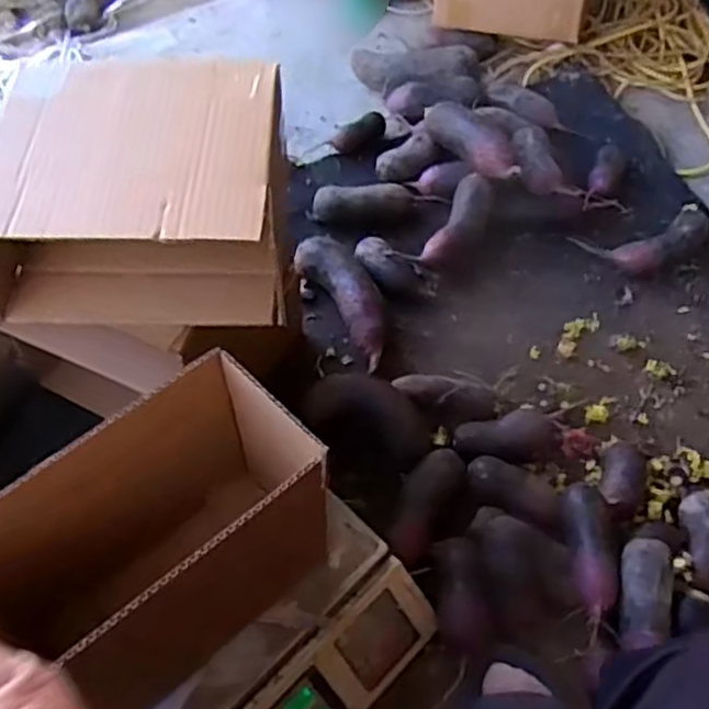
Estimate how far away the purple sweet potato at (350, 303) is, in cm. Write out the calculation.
Opposite edges: (301, 241), (382, 354)
Actual span: about 19.1 cm
Span in the image = sqrt((382 - 301)^2 + (354 - 241)^2) = 139 px
Focal length: about 750 px
Distance from the camera = focal length * actual span / span in the image = 750 * 19.1 / 139 = 103.1 cm
